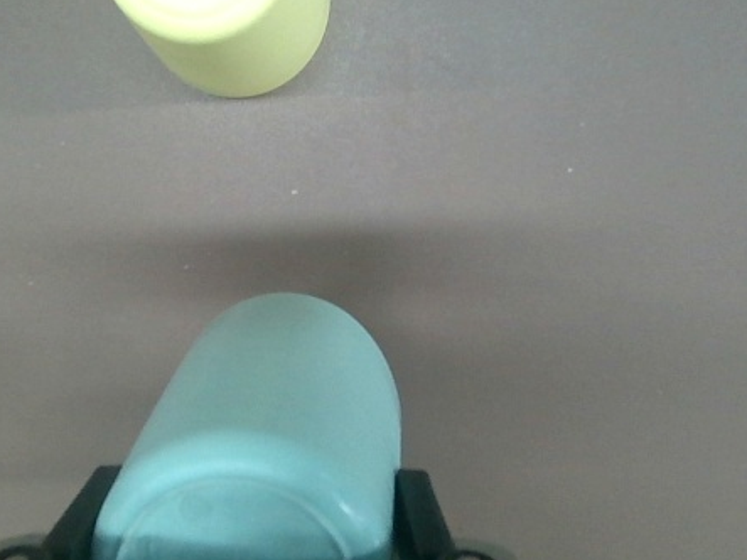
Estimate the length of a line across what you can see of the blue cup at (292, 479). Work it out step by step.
Real span ≈ 5.7 cm
Edges: (117, 479), (393, 479)
Span in the image = 393 − 117 = 276 px
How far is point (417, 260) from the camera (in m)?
0.275
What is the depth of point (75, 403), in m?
0.290
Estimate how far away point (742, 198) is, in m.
0.266
